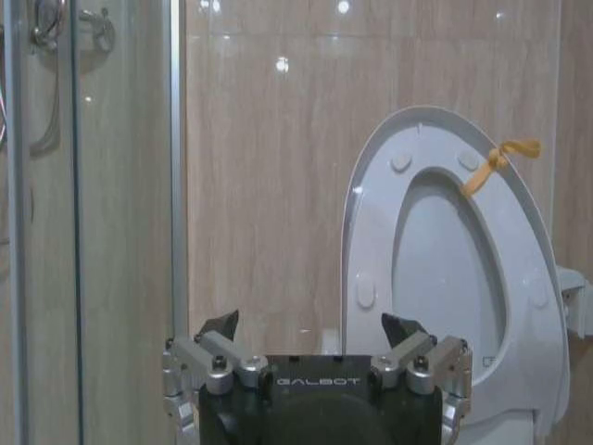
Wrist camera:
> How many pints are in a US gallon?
There are 8 US pints in a US gallon.
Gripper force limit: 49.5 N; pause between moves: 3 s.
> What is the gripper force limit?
The gripper force limit is 49.5 N.
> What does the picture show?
A robot gripper is in a bathroom with beige walls, facing a white toilet with its seat raised, beside a glass shower panel.
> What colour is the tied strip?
Yellow-orange
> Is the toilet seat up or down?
Up
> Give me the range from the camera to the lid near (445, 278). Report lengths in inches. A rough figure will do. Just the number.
23
